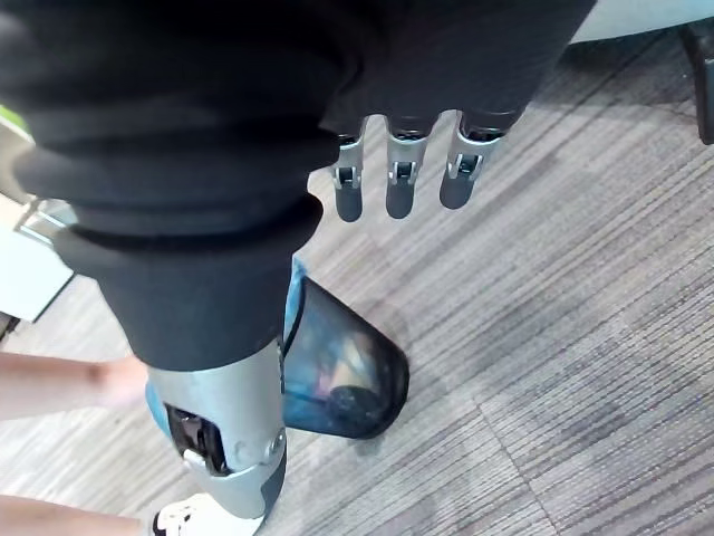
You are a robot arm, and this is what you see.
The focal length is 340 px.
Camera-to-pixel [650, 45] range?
0.542 m
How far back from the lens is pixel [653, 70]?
0.519 m
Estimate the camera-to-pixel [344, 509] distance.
0.489 m
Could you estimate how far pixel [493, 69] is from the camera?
0.063 m
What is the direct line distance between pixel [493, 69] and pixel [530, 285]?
0.482 m
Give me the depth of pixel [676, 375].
0.338 m
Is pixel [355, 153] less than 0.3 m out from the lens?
yes
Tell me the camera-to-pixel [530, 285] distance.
0.482 m
